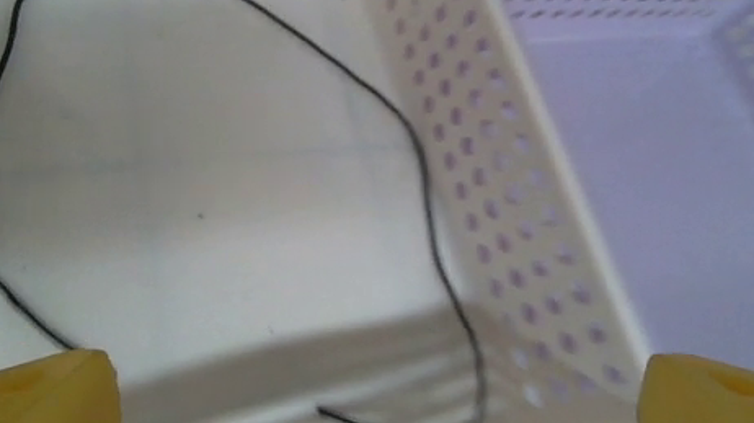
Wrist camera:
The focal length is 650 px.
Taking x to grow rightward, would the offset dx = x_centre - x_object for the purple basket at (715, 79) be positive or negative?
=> negative
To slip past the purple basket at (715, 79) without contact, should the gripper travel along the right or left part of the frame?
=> left
